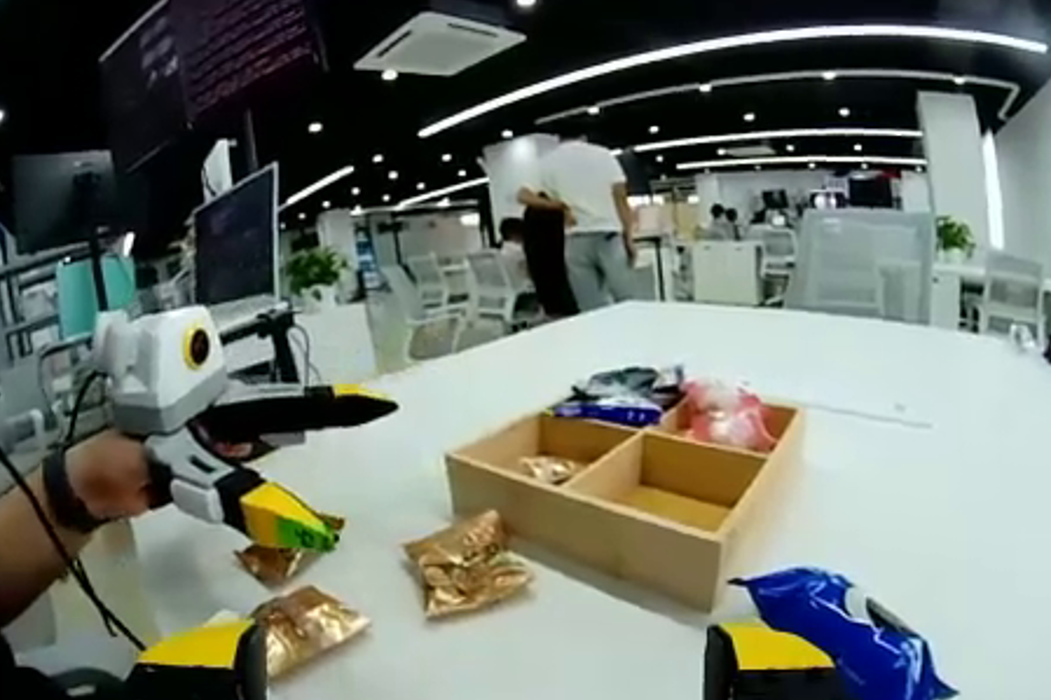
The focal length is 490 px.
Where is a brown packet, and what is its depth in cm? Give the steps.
Location: (466, 567)
Edge pixels: (422, 586), (507, 550)
Span in the image = sqrt((507 - 422)^2 + (586 - 550)^2) = 92 px
Real span ≈ 5.5 cm
Depth = focal length * real span / span in the image = 490 * 5.5 / 92 = 29.3 cm
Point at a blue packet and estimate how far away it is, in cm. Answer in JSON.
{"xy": [867, 661], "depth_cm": 12.9}
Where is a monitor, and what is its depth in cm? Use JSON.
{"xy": [237, 256], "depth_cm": 78.5}
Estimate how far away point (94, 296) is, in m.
1.218
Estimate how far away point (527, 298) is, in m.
3.696
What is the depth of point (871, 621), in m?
0.143
